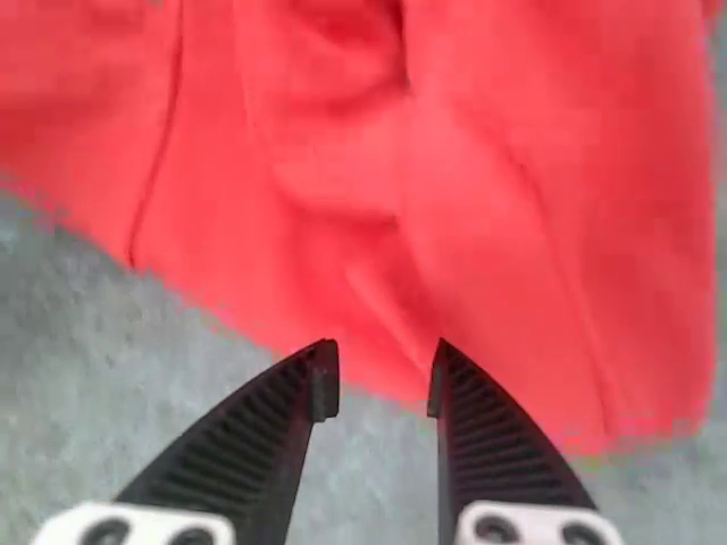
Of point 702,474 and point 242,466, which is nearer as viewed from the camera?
point 242,466

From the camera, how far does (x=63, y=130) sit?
0.508 ft

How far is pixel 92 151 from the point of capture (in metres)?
0.16

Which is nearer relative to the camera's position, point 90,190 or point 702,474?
point 90,190

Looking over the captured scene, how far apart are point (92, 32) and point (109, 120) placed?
25 mm

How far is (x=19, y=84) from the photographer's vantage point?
14.6cm

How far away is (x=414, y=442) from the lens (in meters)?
0.21

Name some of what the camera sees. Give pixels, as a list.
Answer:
- red shirt (398, 170)

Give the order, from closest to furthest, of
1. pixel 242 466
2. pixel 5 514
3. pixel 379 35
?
pixel 242 466
pixel 379 35
pixel 5 514

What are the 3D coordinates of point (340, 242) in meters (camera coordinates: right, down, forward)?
(-0.012, -0.011, 0.175)

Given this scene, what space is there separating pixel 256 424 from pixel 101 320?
0.405 feet

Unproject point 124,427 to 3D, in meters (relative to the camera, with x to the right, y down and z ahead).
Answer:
(-0.103, 0.063, 0.211)

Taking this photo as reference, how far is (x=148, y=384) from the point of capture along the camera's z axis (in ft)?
0.67

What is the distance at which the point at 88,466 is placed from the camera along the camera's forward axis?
0.713 ft

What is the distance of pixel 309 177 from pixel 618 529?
0.683ft

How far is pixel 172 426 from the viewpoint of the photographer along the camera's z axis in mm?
211

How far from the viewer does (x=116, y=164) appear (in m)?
0.16

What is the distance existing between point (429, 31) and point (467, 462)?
116 mm
